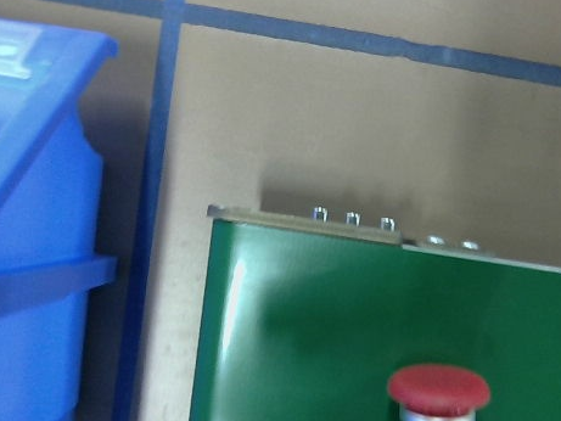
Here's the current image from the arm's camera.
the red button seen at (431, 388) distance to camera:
23.3cm
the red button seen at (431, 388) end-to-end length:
4.2cm
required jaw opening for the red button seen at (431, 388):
2.1cm
